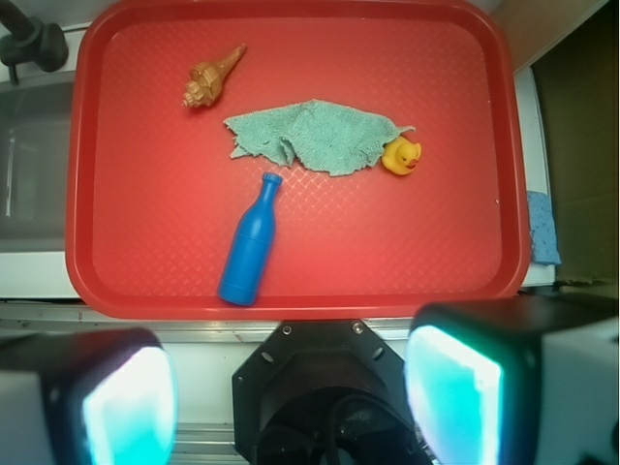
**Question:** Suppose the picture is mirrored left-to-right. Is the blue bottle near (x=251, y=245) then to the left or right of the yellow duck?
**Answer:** right

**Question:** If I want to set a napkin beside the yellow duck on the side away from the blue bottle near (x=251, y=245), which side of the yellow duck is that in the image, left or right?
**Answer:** right

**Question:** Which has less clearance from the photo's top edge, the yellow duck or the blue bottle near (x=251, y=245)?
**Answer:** the yellow duck

